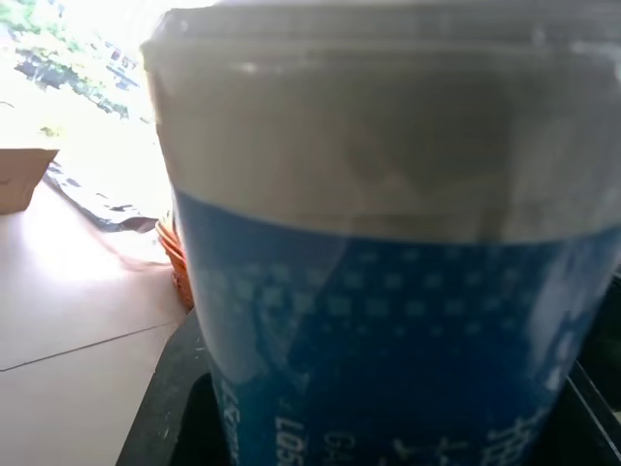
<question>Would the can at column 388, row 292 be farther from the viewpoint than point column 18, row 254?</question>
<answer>No.</answer>
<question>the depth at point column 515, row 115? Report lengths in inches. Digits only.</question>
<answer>1.8</answer>
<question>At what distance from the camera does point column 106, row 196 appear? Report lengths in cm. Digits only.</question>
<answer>43.9</answer>
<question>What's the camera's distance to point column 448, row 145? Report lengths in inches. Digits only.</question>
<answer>1.9</answer>
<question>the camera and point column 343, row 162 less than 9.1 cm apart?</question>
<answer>Yes.</answer>
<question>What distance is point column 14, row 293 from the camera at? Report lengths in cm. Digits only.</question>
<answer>28.5</answer>
